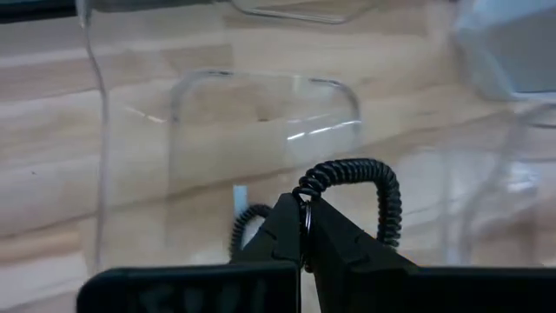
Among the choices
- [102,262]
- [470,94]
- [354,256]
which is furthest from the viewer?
[470,94]

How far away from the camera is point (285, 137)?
8.60 inches

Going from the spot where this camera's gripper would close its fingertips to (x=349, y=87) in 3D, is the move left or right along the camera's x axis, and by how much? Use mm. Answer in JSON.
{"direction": "right", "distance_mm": 46}

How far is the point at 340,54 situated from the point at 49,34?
211 millimetres

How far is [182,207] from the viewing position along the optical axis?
0.203m

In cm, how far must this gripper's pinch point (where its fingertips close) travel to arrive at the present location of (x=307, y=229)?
2.2

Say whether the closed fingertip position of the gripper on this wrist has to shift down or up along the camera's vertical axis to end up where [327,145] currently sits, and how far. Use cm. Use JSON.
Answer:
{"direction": "up", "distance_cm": 3.0}

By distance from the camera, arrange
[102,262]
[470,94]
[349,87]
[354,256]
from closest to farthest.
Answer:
[354,256], [102,262], [349,87], [470,94]

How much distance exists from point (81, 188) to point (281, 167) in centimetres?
14.1

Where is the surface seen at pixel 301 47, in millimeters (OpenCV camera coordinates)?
(17, -89, 223)

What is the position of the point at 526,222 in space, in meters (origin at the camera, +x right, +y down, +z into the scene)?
(0.226, 0.058, 0.257)

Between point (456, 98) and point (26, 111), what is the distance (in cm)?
33.3

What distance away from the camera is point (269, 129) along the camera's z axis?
0.710ft

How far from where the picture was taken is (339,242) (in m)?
0.069

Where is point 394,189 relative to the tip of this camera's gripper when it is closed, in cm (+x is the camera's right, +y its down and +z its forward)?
(3.9, -0.6, 1.2)

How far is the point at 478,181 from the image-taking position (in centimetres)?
24.9

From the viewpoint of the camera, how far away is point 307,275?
0.718ft

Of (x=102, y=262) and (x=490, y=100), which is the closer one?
(x=102, y=262)

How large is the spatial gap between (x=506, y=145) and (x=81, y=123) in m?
0.351

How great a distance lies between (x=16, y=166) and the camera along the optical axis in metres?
0.185

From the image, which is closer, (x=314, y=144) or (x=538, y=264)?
(x=314, y=144)

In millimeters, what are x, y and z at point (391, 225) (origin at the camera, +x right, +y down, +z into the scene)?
(48, 29, 122)

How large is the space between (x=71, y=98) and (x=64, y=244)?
0.328ft

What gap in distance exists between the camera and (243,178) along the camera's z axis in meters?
0.212

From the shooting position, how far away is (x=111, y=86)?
19.7 cm

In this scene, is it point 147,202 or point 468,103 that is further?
point 468,103

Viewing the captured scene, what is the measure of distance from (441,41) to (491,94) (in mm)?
64
